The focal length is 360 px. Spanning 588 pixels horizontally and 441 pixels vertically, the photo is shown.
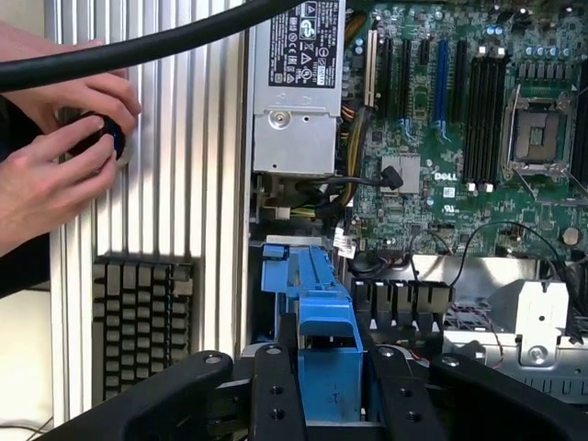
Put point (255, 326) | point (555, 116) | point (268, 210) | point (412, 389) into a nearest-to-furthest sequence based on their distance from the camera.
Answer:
point (412, 389), point (268, 210), point (255, 326), point (555, 116)

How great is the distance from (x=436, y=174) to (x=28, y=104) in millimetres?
456

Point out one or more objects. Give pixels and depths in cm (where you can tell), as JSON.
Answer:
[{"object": "bay rails", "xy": [291, 266]}, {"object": "disk", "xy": [326, 344], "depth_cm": 11.7}]

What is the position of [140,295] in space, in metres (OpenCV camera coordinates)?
(-0.184, 0.085, 0.430)

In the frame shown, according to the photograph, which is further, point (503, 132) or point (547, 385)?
point (503, 132)

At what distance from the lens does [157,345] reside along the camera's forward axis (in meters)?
0.44

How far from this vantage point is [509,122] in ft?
1.36

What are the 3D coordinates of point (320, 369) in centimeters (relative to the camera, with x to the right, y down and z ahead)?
(0.8, 4.5, 11.2)

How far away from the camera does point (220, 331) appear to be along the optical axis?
1.500 ft

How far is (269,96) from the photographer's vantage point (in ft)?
0.89

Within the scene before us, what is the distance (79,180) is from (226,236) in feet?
0.56

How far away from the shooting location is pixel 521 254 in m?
0.42

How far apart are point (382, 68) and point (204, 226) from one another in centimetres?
28.3

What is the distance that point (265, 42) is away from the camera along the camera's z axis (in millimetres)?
269

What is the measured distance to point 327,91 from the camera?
0.892 ft

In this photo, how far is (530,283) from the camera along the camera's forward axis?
0.35 m

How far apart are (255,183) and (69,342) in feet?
1.21

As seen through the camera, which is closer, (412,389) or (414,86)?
(412,389)
